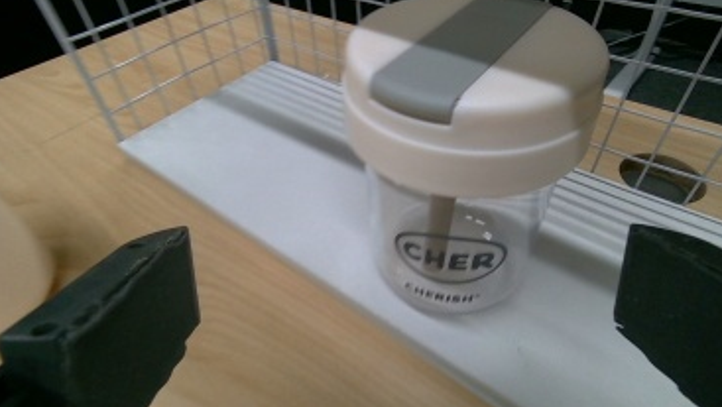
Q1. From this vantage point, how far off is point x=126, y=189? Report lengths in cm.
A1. about 29.4 cm

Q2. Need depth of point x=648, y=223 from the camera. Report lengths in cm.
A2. about 23.0 cm

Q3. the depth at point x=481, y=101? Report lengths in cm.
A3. about 10.7 cm

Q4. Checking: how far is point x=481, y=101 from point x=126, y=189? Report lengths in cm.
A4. about 26.7 cm

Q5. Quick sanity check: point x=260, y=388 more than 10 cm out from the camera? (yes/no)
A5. yes

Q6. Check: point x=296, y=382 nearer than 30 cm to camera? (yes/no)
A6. yes

